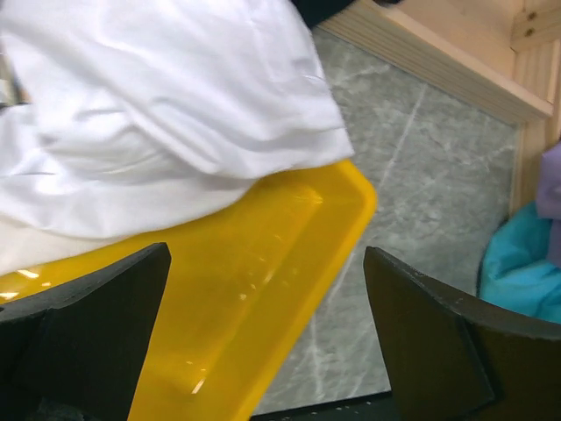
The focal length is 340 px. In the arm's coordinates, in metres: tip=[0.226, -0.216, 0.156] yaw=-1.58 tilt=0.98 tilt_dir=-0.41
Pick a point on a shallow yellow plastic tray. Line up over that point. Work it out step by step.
Shallow yellow plastic tray: at (263, 289)
Spot straight below the gripper: (182, 231)
Gap right in the image ≈ 0.070 m
Gap up in the image ≈ -0.053 m
Image right, in the arm's axes = (cos(yaw), sin(yaw)) = (cos(-1.58), sin(-1.58)) = (-0.009, -1.000)
Image up, in the arm's axes = (-sin(yaw), cos(yaw)) = (1.000, -0.009)
Move = gap right · image right + gap up · image up = 0.070 · (-0.009, -1.000) + (-0.053) · (1.000, -0.009) = (-0.054, -0.070) m
Target = tip + move = (0.226, -0.216) + (-0.054, -0.070) = (0.172, -0.286) m
Length of the move = √((-0.054)² + (-0.070)²) = 0.088 m
Already lined up (within 0.02 m)? 0.088 ≥ 0.02, so no
